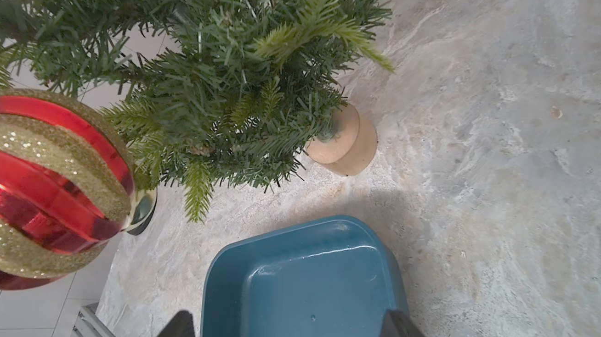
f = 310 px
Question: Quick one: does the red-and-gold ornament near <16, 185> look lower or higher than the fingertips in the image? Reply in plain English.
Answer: In the image, the red-and-gold ornament near <16, 185> appears higher than the fingertips.

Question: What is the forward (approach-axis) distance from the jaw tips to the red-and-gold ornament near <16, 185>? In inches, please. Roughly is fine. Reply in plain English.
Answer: The axial distance from the jaws to the red-and-gold ornament near <16, 185> is 1 inch.

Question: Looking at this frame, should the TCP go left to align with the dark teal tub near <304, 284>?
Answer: No.

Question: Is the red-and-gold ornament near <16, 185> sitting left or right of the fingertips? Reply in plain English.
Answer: In the photo, the red-and-gold ornament near <16, 185> is found to the left of the gripper.

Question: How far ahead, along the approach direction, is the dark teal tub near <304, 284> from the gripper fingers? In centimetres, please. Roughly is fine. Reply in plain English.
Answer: Ignoring sideways offset, the dark teal tub near <304, 284> is ahead of the fingertips along the gripper's pointing direction by 21 centimetres.

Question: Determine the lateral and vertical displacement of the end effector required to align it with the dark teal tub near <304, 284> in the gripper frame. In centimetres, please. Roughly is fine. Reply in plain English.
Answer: The alignment correction needed for the dark teal tub near <304, 284> in the end effector's frame is 2 centimetres right and 22 centimetres down.

